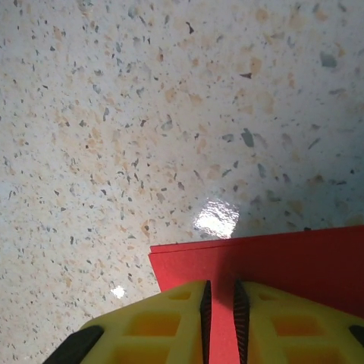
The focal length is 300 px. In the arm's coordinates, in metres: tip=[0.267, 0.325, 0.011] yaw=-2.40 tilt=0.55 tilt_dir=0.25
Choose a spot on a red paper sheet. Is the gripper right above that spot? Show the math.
Red paper sheet: pixel (355, 281)
Going straight down, the gripper lands at: (227, 291)
Offset right in the picture ≈ 0.037 m
Offset up in the picture ≈ 0.014 m
Picture right, in the arm's axes = (cos(yaw), sin(yaw)) = (cos(-2.40), sin(-2.40)) = (-0.737, -0.675)
Picture up, in the arm's axes = (-sin(yaw), cos(yaw)) = (0.675, -0.737)
Move = offset right · picture right + offset up · picture up = 0.037 · (-0.737, -0.675) + 0.014 · (0.675, -0.737) = (-0.018, -0.035) m
Target = tip + move = (0.267, 0.325) + (-0.018, -0.035) = (0.249, 0.290) m
Distance to move = √((-0.018)² + (-0.035)²) = 0.039 m
Lined up (within 0.02 m)? 0.039 ≥ 0.02, so no
